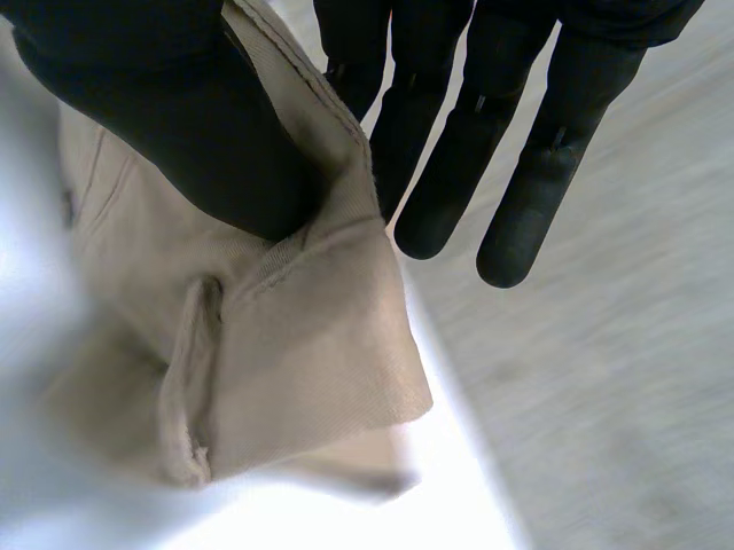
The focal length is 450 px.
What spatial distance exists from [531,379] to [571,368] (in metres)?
0.047

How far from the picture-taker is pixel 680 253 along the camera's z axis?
1.598ft

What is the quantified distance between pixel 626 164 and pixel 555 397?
0.284 metres

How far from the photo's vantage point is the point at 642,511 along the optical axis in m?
0.477

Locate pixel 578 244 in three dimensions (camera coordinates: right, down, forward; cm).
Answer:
(25.6, -3.2, 53.4)

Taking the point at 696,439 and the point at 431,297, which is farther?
the point at 431,297

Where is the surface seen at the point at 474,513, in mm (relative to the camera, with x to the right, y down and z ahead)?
(111, 242, 446)

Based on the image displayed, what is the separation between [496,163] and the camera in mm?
590

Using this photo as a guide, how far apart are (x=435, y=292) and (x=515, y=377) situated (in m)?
0.147

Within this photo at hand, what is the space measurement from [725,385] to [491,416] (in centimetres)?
24.2

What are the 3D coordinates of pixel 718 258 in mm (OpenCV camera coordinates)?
(375, -14, 472)

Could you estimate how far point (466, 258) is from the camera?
1.946ft

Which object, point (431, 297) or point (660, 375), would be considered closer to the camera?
point (660, 375)

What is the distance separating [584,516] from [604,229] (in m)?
0.325

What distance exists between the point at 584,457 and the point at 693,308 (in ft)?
0.660

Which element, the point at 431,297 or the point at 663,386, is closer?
the point at 663,386

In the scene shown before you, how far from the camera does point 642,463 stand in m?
0.481

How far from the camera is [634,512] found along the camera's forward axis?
1.574ft

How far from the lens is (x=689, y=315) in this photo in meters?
0.477

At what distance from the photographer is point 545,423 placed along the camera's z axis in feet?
1.734

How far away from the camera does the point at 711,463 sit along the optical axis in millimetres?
455
